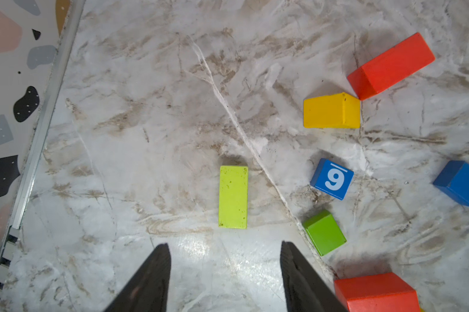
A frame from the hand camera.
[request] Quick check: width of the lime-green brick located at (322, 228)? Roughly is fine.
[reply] 3 centimeters
